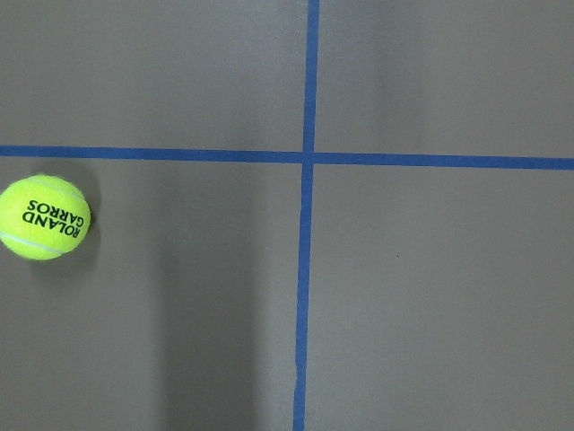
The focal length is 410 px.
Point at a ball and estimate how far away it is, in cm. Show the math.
Pixel: (45, 211)
Opposite edges: (45, 175), (45, 259)
Size in pixels = 259 - 175 = 84 px
Actual size ~ 6.8 cm
Distance = focal length * actual size / size in pixels = 410 * 6.8 / 84 = 33.2 cm
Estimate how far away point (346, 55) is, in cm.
36.6
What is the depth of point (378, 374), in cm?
36.7
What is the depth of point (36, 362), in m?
0.379
